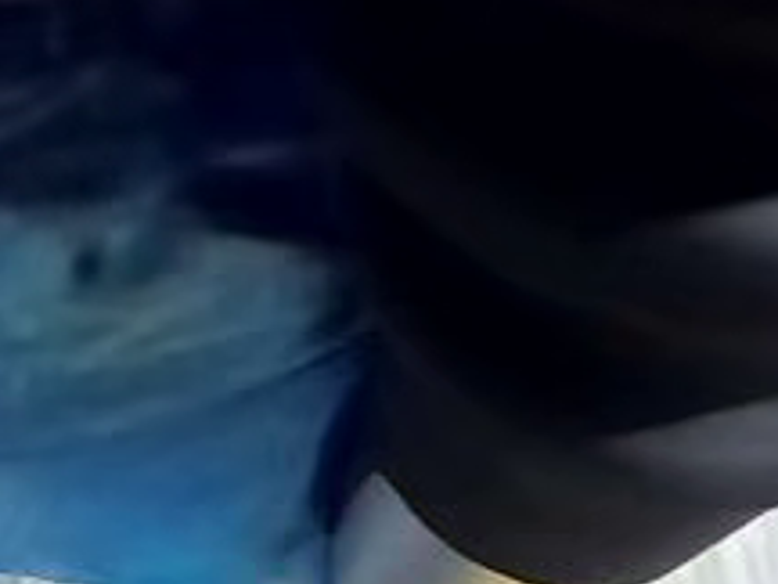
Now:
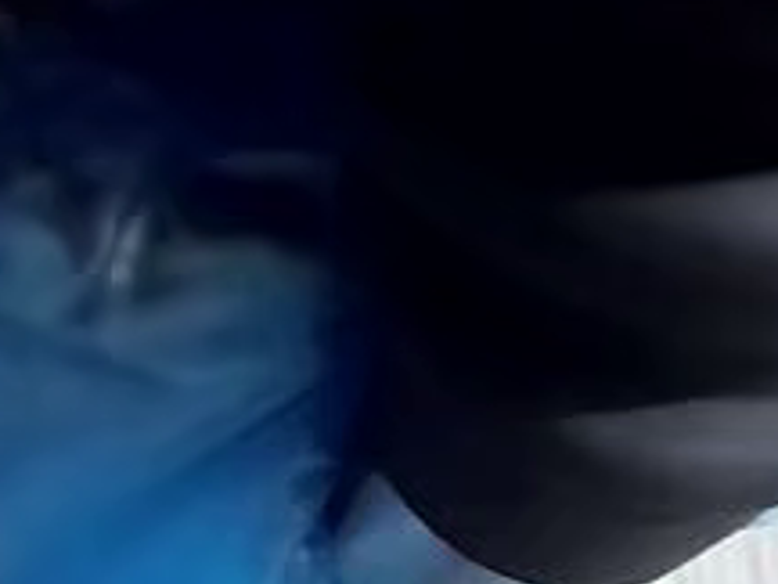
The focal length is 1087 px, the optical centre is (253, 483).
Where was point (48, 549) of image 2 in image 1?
moved
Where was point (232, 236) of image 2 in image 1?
moved
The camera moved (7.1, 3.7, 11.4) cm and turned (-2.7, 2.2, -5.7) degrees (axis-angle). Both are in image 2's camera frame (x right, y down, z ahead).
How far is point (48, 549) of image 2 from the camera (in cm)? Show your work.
Match in image 1: it moved, so can't triangulate
Estimated depth ≈ 7.1 cm
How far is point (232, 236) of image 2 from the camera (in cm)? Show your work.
Match in image 1: it moved, so can't triangulate
Estimated depth ≈ 7.3 cm
